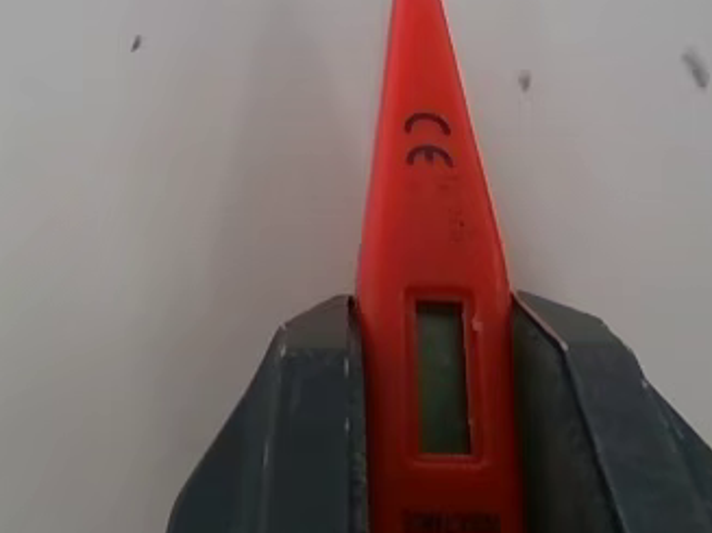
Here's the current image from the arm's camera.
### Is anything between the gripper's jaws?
Yes, something is held there.

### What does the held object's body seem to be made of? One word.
Plastic

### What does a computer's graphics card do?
It processes and produces the images shown on a display.

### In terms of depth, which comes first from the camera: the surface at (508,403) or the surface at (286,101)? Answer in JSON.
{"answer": "surface at (508,403)"}

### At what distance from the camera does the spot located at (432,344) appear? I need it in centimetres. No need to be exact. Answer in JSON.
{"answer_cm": 9}

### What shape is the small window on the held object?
A tall, narrow rectangle

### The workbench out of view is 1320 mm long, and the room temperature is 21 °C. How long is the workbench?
1320 mm

